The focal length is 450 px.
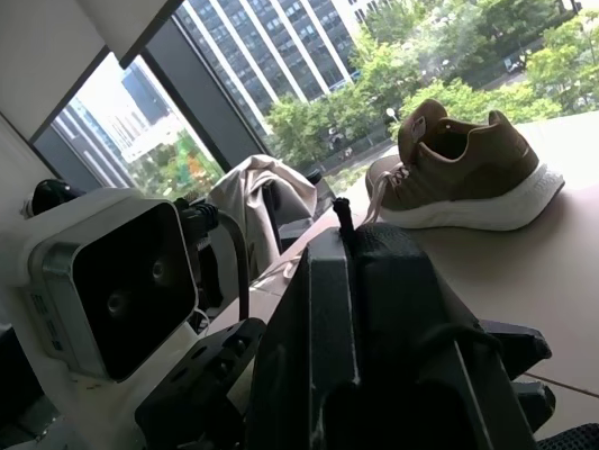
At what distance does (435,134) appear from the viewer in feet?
1.499

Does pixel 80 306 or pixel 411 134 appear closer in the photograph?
pixel 80 306

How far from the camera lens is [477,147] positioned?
1.326 feet

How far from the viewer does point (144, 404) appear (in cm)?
13.4

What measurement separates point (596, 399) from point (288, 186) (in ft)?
2.829

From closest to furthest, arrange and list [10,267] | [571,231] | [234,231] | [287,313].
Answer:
[287,313], [10,267], [234,231], [571,231]

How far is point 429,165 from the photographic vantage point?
1.428 feet

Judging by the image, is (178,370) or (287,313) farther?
(178,370)

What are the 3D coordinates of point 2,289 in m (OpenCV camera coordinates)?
(-0.081, 0.018, 0.123)

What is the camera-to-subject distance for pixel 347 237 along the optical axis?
87 millimetres

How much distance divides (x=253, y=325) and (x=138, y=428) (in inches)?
1.82

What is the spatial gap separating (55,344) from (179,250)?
4.7 cm

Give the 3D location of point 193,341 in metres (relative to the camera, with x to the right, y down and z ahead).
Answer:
(-0.039, 0.044, 0.168)

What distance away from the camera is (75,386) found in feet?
0.429

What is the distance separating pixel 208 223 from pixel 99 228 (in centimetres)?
6.2

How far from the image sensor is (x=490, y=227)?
0.444 meters

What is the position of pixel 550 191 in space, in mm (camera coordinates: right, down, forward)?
(239, -32, 418)

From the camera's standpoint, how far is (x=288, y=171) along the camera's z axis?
1104mm

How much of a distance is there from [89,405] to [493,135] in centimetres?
38.4

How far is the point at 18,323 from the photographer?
0.128 metres

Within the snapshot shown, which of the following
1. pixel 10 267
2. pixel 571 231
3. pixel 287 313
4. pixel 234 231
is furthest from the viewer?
pixel 571 231

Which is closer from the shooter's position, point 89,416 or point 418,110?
point 89,416

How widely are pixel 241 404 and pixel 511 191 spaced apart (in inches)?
14.49
